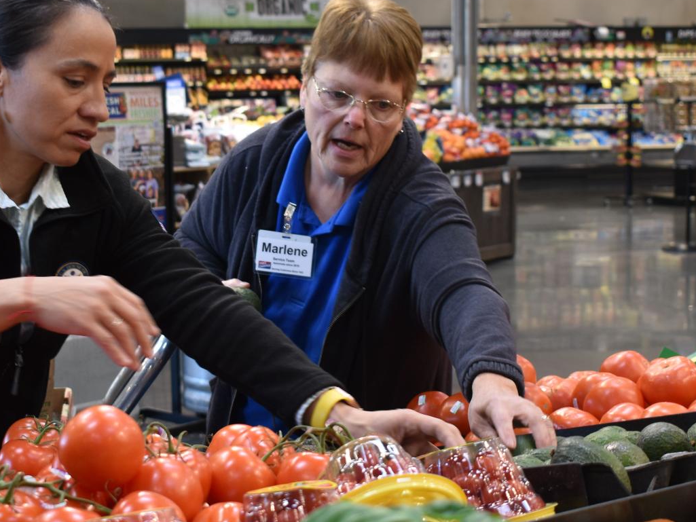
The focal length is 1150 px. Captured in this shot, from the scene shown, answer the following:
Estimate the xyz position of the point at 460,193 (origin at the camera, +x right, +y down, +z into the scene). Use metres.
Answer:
(0.94, -0.57, 9.83)

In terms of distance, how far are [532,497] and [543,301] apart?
6.99 metres

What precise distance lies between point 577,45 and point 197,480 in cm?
1848

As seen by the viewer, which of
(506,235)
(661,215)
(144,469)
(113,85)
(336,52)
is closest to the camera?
(144,469)

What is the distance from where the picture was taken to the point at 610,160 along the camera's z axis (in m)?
19.3

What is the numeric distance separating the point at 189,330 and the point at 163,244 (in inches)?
6.8

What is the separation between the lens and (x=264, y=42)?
57.5ft

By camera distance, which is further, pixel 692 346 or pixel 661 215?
pixel 661 215

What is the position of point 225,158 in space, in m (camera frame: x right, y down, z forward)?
(-0.27, -0.23, 2.54)

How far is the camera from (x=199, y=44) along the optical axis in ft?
55.5

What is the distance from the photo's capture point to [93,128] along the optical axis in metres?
1.70

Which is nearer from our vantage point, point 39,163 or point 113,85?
point 39,163

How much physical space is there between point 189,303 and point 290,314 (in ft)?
1.79

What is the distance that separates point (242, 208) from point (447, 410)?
712mm

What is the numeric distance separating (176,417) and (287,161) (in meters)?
3.16

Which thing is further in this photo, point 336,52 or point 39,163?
point 336,52

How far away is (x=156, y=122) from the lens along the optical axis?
596cm

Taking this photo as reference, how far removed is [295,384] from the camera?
70.2 inches

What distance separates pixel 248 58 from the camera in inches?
686

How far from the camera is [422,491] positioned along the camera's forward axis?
1.25 metres

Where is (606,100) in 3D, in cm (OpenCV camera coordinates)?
(421, -263, 1920)

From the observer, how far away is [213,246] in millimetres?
2590

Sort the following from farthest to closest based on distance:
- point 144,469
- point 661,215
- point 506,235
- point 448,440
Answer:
point 661,215 > point 506,235 > point 448,440 > point 144,469
